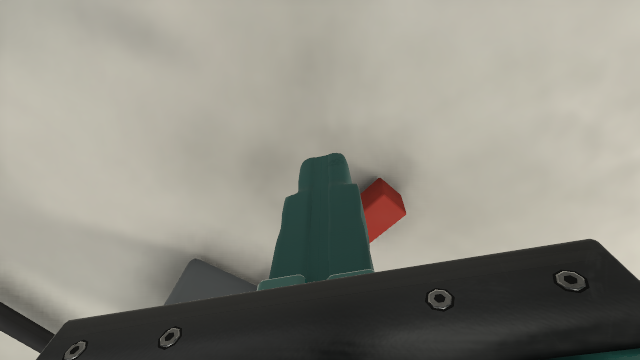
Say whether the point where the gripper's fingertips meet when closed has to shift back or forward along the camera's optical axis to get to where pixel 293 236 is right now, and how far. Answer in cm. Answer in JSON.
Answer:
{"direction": "back", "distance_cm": 5.2}

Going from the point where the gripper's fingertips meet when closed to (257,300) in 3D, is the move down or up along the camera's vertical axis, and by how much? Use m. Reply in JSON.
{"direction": "down", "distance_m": 0.027}

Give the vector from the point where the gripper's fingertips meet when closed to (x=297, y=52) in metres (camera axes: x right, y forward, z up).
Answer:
(-0.019, 0.072, 0.084)

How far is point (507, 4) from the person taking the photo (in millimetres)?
204

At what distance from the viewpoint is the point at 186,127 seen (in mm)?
256

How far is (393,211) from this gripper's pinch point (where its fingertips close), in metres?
0.11

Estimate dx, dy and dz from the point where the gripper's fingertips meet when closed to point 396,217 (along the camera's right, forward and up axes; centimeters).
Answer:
(5.4, 9.4, -3.1)

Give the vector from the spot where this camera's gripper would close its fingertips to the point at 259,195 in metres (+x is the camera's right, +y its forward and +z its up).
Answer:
(-0.055, 0.129, -0.016)

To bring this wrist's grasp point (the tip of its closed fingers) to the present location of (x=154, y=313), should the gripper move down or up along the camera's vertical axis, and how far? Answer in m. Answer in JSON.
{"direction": "down", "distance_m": 0.031}

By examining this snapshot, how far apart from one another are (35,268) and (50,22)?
0.25 metres

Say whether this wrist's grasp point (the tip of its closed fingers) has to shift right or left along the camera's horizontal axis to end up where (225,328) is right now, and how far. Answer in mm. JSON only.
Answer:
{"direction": "left", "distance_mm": 21}

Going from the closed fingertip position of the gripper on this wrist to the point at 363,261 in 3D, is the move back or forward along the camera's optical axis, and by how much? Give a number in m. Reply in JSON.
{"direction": "back", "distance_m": 0.067}

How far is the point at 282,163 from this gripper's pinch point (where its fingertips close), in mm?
118

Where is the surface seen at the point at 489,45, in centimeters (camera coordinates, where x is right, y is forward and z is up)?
(11.1, 21.6, 8.8)

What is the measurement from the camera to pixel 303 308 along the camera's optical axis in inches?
2.42

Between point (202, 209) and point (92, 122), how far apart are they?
0.11m

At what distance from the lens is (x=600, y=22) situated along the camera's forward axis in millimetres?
206

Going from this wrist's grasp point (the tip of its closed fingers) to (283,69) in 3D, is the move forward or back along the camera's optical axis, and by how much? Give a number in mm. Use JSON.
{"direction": "forward", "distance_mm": 78}

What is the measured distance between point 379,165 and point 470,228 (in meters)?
0.10

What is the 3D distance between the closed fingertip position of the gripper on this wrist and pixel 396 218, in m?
0.11
